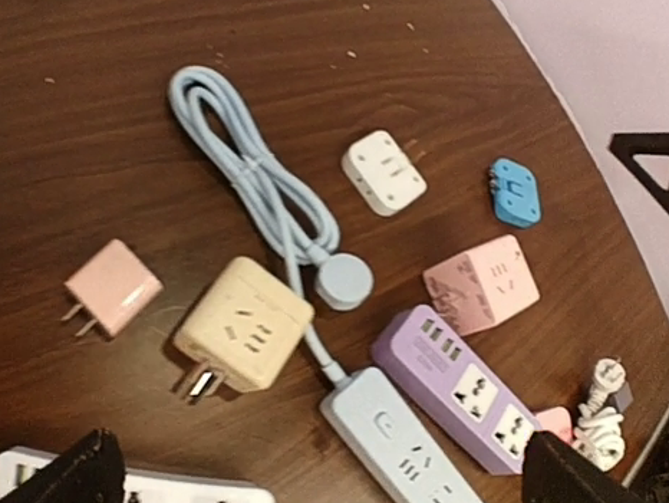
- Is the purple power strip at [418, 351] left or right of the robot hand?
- Right, I think.
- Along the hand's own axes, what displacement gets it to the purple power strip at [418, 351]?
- It's 2.6 inches right, 5.3 inches down and 7.6 inches forward.
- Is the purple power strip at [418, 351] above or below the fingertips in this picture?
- The purple power strip at [418, 351] appears above the fingertips in the picture.
